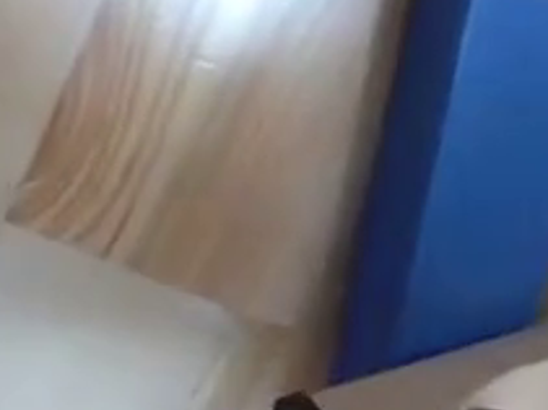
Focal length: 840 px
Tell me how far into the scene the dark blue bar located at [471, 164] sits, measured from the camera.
4.3 in

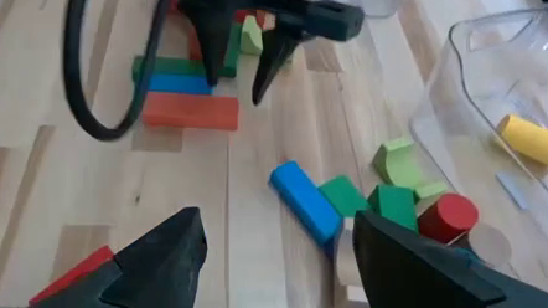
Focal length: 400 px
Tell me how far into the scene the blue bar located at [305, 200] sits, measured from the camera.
13.4 in

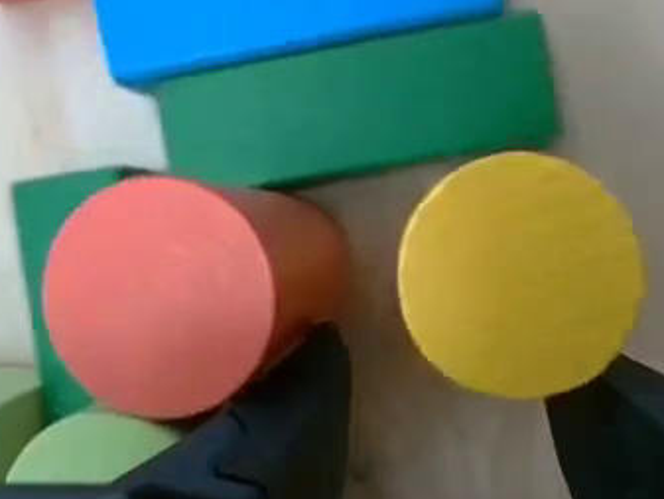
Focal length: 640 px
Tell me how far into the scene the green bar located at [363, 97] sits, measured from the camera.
4.8 in

